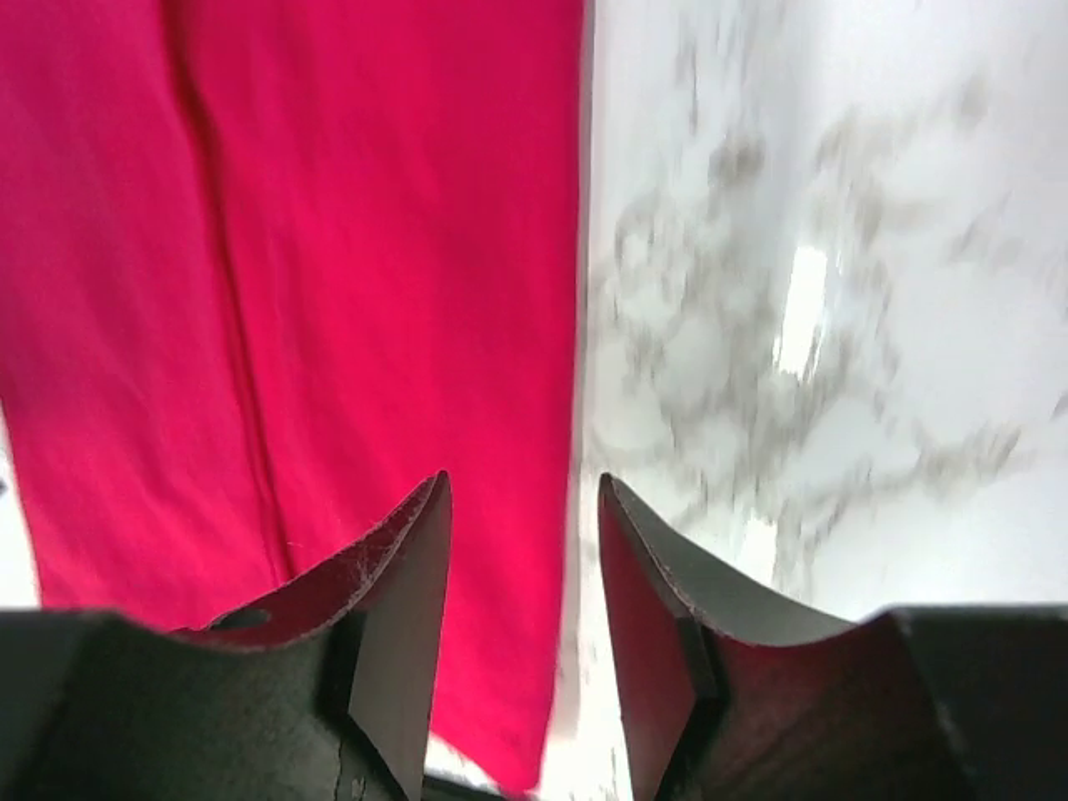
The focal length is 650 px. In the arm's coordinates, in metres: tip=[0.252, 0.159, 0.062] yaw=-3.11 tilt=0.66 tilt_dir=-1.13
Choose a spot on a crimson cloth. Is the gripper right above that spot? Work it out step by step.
Crimson cloth: pixel (291, 217)
Where the gripper would land: (568, 435)
Gap right in the picture ≈ -0.085 m
Gap up in the picture ≈ 0.062 m
Picture right, in the arm's axes = (cos(yaw), sin(yaw)) = (cos(-3.11), sin(-3.11)) = (-1.000, -0.032)
Picture up, in the arm's axes = (-sin(yaw), cos(yaw)) = (0.032, -1.000)
Move = gap right × picture right + gap up × picture up = -0.085 × (-1.000, -0.032) + 0.062 × (0.032, -1.000) = (0.087, -0.059) m
Goal = tip + move = (0.252, 0.159) + (0.087, -0.059) = (0.339, 0.100) m
Length of the move = √(0.087² + (-0.059)²) = 0.105 m
Lined up (within 0.02 m)? 0.105 ≥ 0.02, so no
